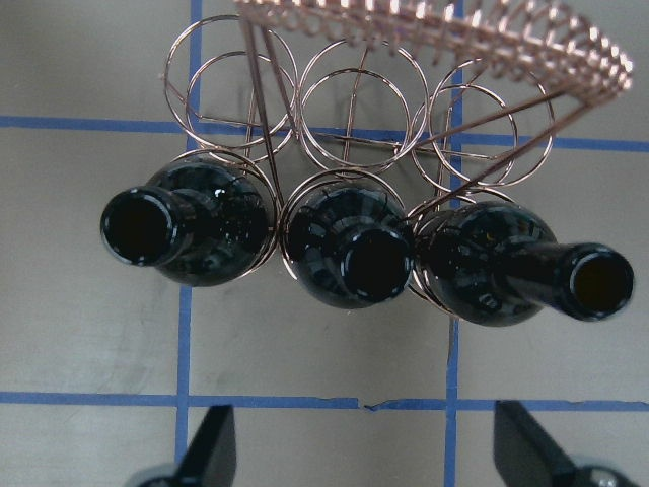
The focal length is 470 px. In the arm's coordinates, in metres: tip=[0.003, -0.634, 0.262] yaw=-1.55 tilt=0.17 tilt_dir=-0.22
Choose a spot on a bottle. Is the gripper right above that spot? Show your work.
Bottle: at (494, 263)
Spot straight below the gripper: (329, 331)
Gap right in the picture ~ 0.076 m
Gap up in the picture ~ 0.053 m
Picture right, in the arm's axes = (cos(yaw), sin(yaw)) = (cos(-1.55), sin(-1.55)) = (0.021, -1.000)
Picture up, in the arm's axes = (-sin(yaw), cos(yaw)) = (1.000, 0.021)
Move = gap right * picture right + gap up * picture up = 0.076 * (0.021, -1.000) + 0.053 * (1.000, 0.021) = (0.055, -0.075) m
Goal = tip + move = (0.003, -0.634) + (0.055, -0.075) = (0.058, -0.709) m
Length of the move = sqrt(0.055**2 + (-0.075)**2) = 0.093 m
Lined up (within 0.02 m)? 0.093 >= 0.02, so no
